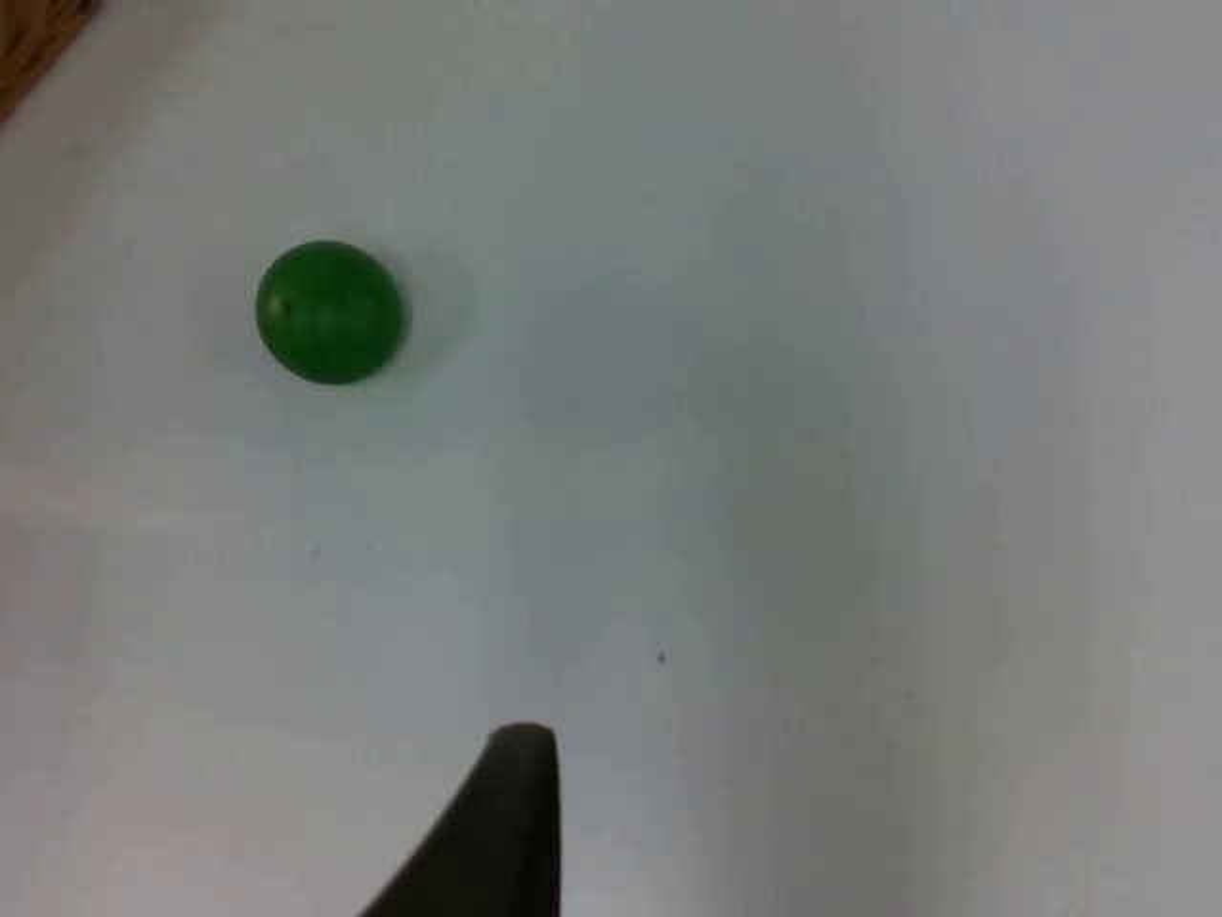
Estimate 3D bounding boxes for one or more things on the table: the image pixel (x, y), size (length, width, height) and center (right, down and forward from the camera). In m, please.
- green ball: [327, 312], [0.042, 0.040, 0.038], [-0.085, -0.041, 0.369] m

